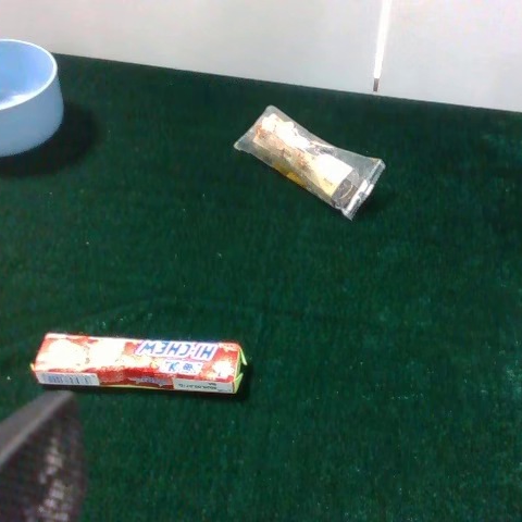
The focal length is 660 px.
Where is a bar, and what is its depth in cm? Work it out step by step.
Location: (138, 362)
Endpoints: (35, 358), (243, 368)
Size in the image = √((243 − 35)² + (368 − 358)²) = 208 px
True size ≈ 13.0 cm
Distance from the camera = focal length × true size ÷ size in the image = 660 × 13.0 ÷ 208 = 41.2 cm
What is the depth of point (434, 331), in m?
0.47
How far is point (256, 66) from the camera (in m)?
0.67
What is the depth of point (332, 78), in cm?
66.3
